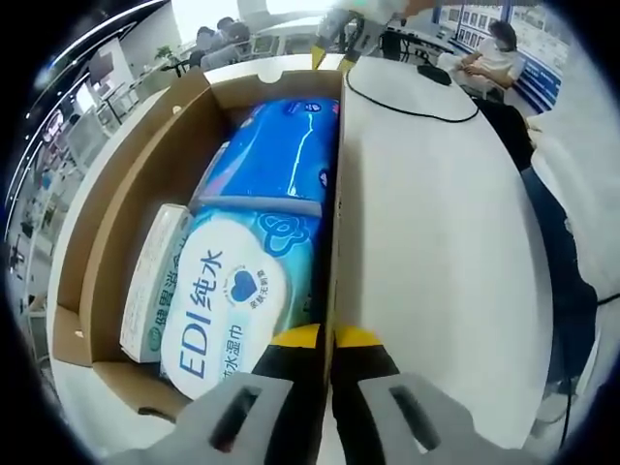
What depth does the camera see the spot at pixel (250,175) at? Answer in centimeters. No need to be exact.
~13 cm

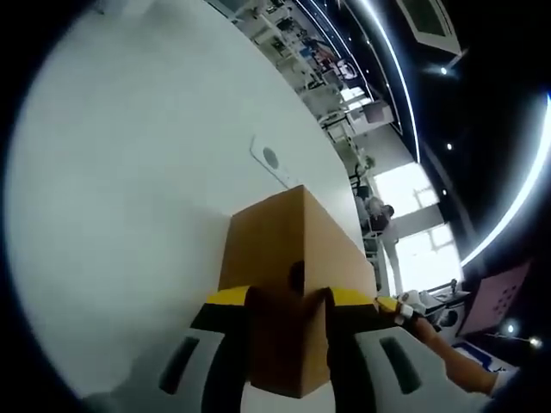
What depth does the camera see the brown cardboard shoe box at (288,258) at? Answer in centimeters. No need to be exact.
~12 cm

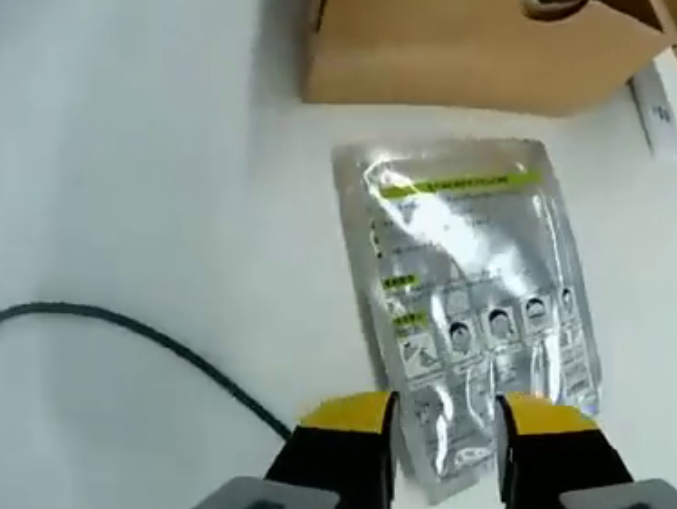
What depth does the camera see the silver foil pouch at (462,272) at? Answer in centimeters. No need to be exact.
~17 cm

